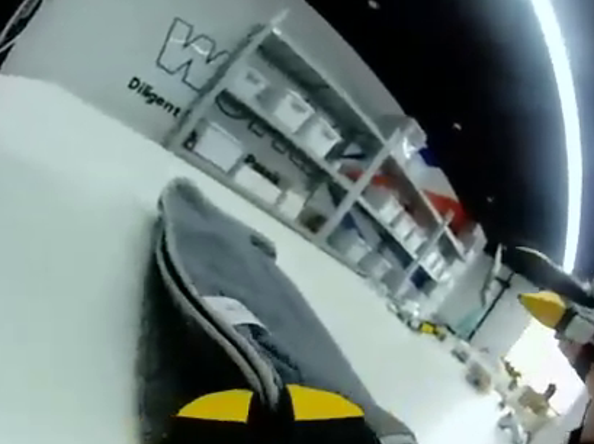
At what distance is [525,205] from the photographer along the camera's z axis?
136.49 inches

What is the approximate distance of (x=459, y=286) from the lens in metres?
5.253

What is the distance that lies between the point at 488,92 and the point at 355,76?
1.436 meters

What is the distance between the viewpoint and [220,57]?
2.396 m

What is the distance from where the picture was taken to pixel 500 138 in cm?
284.4

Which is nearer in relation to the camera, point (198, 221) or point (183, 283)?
point (183, 283)

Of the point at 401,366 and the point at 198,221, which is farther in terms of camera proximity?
the point at 401,366

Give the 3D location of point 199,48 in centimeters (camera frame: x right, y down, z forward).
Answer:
(-79.6, -153.5, 228.3)

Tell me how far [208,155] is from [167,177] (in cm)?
192.9

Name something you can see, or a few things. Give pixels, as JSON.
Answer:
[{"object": "towel", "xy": [231, 296]}]

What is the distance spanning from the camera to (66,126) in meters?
0.379

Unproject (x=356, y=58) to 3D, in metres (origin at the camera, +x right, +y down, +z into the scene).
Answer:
(0.681, -1.784, 2.986)

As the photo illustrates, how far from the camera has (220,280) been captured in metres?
0.214

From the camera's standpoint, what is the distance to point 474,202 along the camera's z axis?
4440mm

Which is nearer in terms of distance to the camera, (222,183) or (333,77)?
(222,183)

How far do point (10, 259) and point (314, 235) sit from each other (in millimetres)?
2754

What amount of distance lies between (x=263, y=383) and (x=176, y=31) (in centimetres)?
281.6

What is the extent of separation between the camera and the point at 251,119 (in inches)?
108.29
